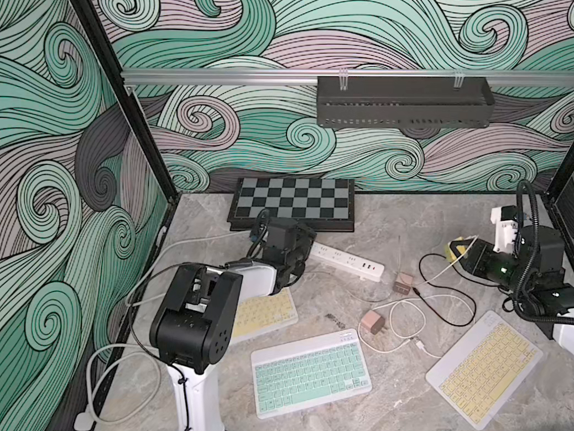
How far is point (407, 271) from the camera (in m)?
1.051
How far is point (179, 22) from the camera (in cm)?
87.9
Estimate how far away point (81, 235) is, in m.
0.858
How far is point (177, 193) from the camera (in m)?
1.268
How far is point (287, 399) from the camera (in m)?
0.849
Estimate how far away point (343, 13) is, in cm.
87.9
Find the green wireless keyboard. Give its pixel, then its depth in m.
(302, 374), 0.880 m
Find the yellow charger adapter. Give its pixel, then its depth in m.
(450, 257), 0.825 m
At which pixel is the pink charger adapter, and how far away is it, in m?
(372, 321), 0.943 m
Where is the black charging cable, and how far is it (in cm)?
(429, 254), 108.6 cm
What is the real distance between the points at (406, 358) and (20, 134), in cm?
86.5
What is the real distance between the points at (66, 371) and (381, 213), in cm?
84.2
